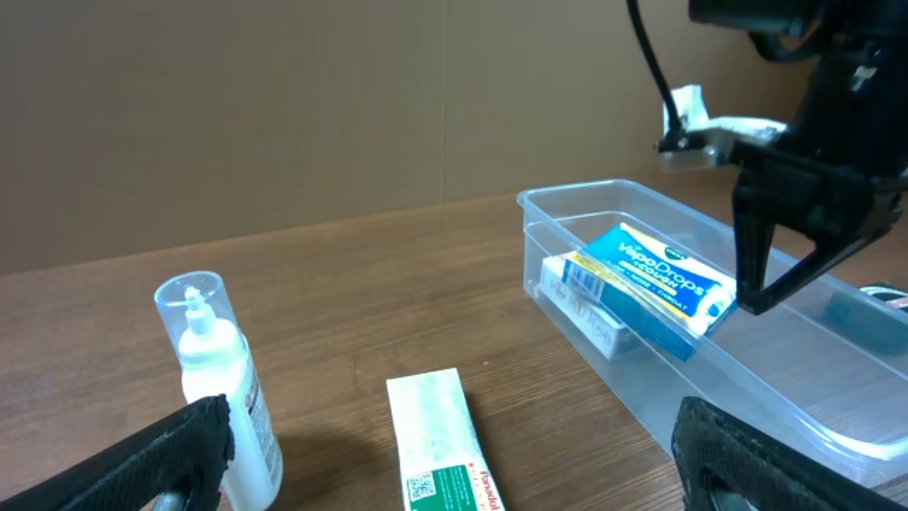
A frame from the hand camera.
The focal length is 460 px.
How far are the fingers' ends from the bottle near (190, 297) in cm? Round it. Leave out the unit.

16

